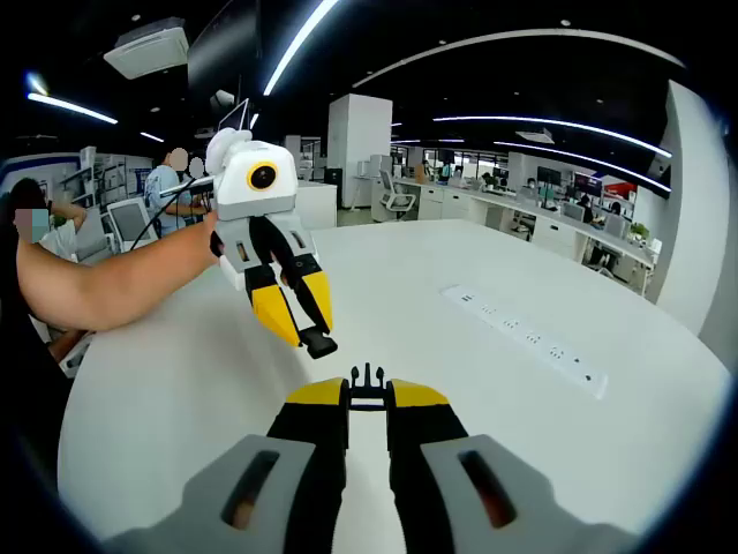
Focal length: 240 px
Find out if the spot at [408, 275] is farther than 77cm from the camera no
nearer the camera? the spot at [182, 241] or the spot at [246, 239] the spot at [246, 239]
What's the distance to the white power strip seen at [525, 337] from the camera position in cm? 26.7cm
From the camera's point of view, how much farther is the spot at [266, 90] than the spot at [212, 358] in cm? 306.7cm
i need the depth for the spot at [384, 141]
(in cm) 447.4cm
